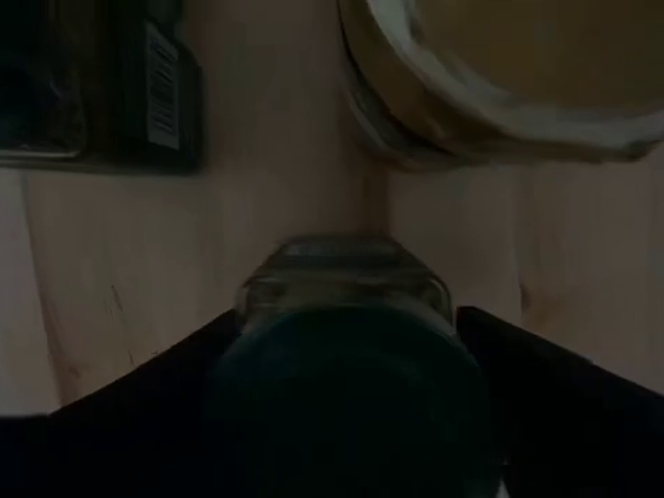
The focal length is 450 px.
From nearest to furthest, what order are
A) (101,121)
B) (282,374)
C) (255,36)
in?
(282,374)
(101,121)
(255,36)

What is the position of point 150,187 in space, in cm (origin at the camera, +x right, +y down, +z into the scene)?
(-6.9, -2.3, 16.6)

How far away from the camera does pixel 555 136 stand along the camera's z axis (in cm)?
5.3

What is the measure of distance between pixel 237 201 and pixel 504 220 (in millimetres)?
99

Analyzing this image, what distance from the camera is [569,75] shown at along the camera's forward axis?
53 mm

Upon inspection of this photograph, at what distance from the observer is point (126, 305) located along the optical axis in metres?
0.172

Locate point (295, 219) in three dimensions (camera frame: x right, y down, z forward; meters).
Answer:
(-0.014, -0.011, 0.167)

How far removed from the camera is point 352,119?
6.39 inches

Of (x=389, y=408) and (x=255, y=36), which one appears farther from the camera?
(x=255, y=36)

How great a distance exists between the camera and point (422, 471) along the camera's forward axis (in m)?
0.068

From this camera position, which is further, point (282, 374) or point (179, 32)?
point (179, 32)

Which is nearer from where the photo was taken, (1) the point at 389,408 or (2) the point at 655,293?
(1) the point at 389,408

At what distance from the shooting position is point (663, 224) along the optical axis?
16.5 cm

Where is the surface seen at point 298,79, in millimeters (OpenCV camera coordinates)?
(-12, -61, 161)

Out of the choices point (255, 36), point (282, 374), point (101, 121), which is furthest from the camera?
point (255, 36)

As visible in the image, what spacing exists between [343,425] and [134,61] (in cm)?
9.4

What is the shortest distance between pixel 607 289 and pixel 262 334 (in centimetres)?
15.1

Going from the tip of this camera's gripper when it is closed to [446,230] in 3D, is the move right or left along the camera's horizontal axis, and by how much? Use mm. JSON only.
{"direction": "right", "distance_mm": 36}

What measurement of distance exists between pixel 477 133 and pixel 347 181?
10.9 centimetres

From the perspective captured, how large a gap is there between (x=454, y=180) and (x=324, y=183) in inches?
1.86

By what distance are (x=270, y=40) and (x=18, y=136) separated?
106 mm

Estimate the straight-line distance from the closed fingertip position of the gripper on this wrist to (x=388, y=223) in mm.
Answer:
66

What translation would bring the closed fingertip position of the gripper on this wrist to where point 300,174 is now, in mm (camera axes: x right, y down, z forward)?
(-18, -47, 55)

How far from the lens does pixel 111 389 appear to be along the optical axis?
0.212 ft

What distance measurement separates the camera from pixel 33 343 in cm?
17.5

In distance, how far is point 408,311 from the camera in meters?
0.069

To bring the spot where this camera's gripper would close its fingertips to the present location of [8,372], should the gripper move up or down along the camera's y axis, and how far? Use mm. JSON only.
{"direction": "down", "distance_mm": 31}
